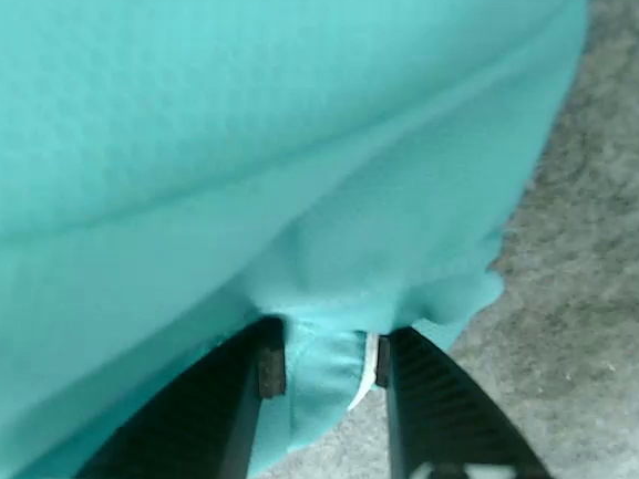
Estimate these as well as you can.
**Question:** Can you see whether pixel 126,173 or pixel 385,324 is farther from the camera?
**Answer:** pixel 385,324

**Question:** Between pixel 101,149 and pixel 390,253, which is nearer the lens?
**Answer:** pixel 101,149

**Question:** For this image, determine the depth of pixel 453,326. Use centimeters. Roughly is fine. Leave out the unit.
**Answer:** 13

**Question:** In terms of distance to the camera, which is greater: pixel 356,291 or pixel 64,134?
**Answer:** pixel 356,291

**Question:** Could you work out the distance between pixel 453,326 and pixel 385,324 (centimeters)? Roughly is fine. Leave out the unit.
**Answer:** 2

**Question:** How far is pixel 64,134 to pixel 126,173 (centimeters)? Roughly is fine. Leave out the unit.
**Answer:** 1

